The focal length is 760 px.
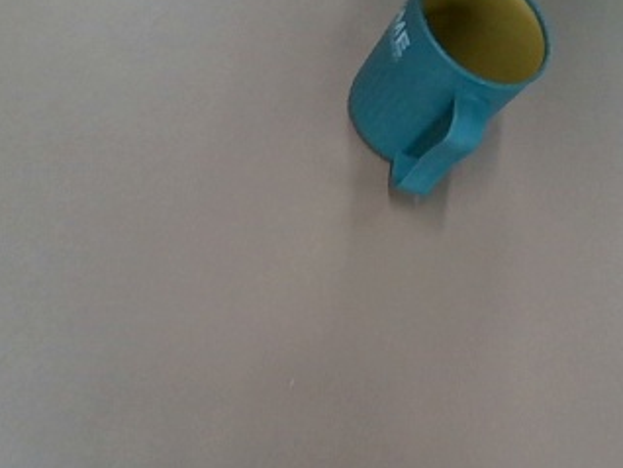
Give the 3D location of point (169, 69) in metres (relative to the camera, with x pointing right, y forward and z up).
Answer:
(-0.076, 0.419, 0.090)

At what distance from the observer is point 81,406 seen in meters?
0.334

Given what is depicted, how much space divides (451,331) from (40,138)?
9.22 inches

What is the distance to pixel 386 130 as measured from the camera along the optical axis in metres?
0.422

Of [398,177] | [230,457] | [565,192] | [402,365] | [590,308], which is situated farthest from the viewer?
[565,192]

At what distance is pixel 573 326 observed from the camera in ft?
1.465

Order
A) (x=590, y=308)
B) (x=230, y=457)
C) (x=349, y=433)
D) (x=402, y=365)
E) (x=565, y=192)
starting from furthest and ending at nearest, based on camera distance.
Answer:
(x=565, y=192) > (x=590, y=308) > (x=402, y=365) > (x=349, y=433) > (x=230, y=457)

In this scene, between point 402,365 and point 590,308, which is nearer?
point 402,365

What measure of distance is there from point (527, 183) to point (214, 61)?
209 mm

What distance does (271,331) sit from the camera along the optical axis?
1.238 feet

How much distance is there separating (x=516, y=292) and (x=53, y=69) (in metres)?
0.282

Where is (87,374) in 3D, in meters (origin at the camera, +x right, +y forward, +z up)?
(-0.098, 0.340, -0.062)

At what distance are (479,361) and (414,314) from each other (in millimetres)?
45

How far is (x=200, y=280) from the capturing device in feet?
1.234

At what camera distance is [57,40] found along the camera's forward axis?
0.402 meters

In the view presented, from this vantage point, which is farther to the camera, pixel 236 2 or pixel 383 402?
pixel 236 2

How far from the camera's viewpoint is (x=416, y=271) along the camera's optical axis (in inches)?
16.62

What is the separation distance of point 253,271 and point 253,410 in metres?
0.070

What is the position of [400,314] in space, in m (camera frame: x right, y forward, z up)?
(0.049, 0.407, -0.043)

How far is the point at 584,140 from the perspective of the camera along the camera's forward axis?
51.6 centimetres

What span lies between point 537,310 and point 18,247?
0.283 m

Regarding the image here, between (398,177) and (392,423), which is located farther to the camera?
(398,177)

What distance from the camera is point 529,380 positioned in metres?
0.420
